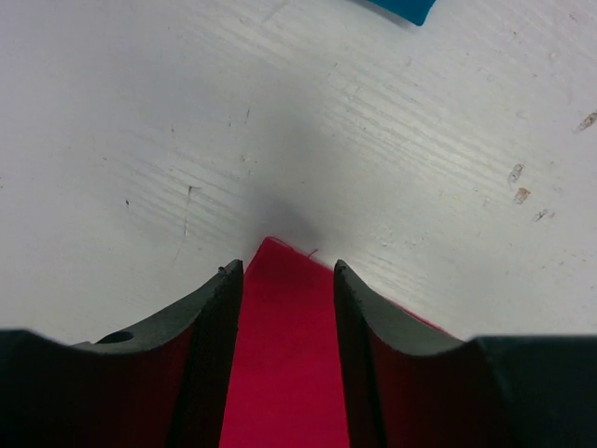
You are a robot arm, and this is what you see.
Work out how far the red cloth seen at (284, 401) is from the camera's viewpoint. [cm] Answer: 19.5 cm.
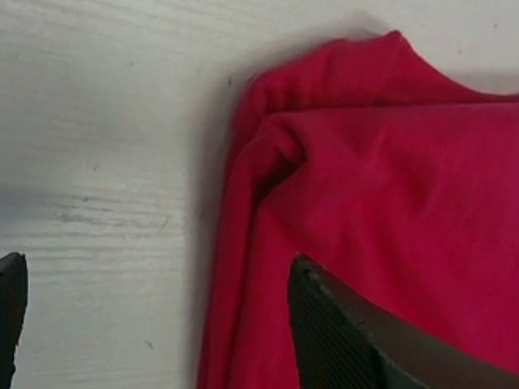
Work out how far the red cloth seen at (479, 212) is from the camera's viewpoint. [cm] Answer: 23.2 cm.
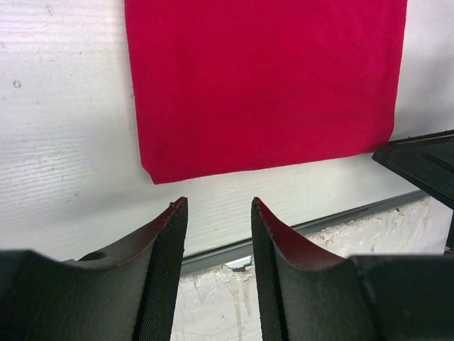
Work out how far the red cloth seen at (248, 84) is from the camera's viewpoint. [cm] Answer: 20.4 cm.
